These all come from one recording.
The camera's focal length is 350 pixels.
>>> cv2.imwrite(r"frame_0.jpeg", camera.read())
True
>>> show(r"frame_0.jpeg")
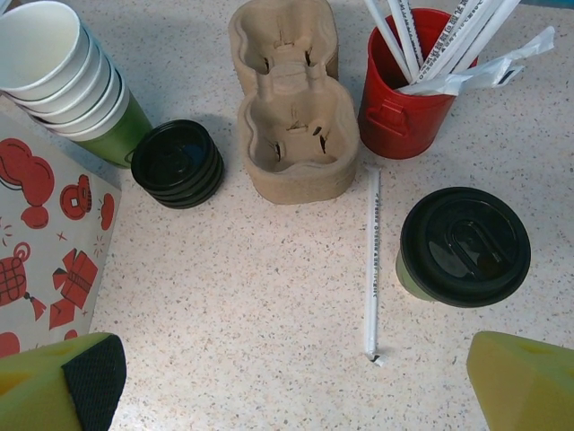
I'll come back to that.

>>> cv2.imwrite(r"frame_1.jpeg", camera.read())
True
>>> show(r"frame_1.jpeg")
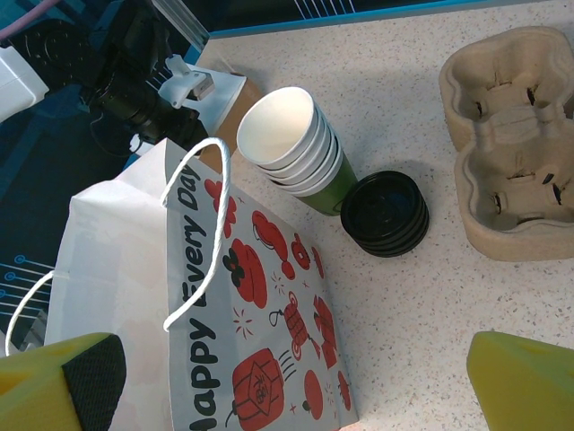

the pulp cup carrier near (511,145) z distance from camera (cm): 30.0
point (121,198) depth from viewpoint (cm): 29.6
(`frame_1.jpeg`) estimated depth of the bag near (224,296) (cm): 23.3
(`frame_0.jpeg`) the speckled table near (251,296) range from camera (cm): 36.7
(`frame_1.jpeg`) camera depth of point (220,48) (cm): 78.7
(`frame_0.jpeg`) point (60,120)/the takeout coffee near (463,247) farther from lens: point (60,120)
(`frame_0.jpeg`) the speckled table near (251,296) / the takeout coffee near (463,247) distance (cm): 21.1
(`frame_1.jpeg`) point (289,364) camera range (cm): 27.0
